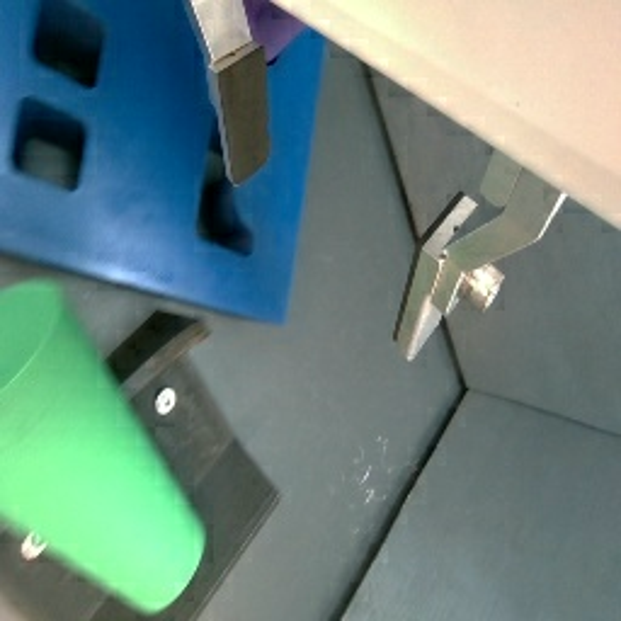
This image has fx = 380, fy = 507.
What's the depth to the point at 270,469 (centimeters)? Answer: Looks like 26.4 cm.
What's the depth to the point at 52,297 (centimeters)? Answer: Looks like 10.1 cm.
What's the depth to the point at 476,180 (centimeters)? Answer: Looks like 31.1 cm.
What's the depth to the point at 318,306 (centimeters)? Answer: Looks like 28.4 cm.
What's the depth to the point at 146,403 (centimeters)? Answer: Looks like 20.9 cm.
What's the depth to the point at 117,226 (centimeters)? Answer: Looks like 16.0 cm.
